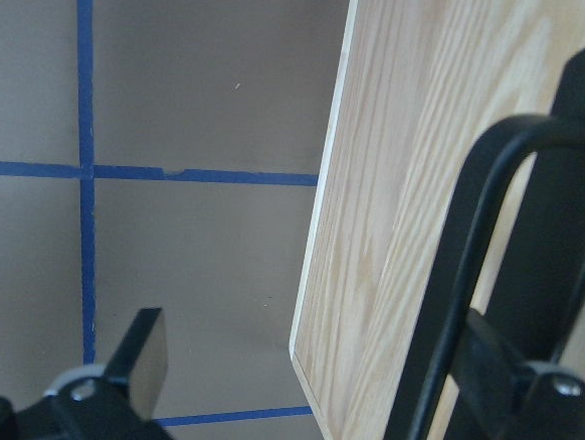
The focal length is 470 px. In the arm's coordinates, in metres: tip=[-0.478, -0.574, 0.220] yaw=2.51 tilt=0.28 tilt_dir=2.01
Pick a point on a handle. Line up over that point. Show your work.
Handle: pixel (459, 278)
Spot straight below the gripper: (223, 164)
Gap right in the picture ≈ 0.032 m
Gap up in the picture ≈ 0.029 m (as if seen from straight overhead; perspective puts the point's pixel below the landing spot)
Picture right, in the arm's axes = (cos(yaw), sin(yaw)) = (cos(2.51), sin(2.51)) = (-0.807, 0.590)
Picture up, in the arm's axes = (-sin(yaw), cos(yaw)) = (-0.590, -0.807)
Move = gap right × picture right + gap up × picture up = 0.032 × (-0.807, 0.590) + 0.029 × (-0.590, -0.807) = (-0.043, -0.005) m
New position = tip + move = (-0.478, -0.574) + (-0.043, -0.005) = (-0.521, -0.579) m
Distance to move = √((-0.043)² + (-0.005)²) = 0.043 m
Lined up already (within 0.02 m)? 0.043 ≥ 0.02, so no
